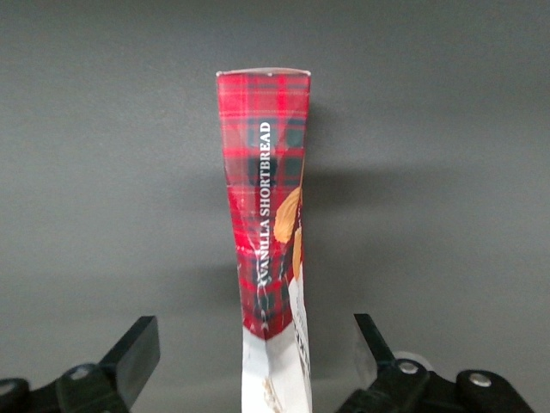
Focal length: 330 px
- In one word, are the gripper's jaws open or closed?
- Open
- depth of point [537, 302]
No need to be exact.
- 28 centimetres
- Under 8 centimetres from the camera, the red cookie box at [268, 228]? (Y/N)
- N
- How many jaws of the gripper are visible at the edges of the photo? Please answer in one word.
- Two
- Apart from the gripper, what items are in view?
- A red tartan and white vanilla shortbread box
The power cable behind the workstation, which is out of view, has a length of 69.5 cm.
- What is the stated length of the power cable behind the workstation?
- The power cable is stated to be 69.5 cm long.
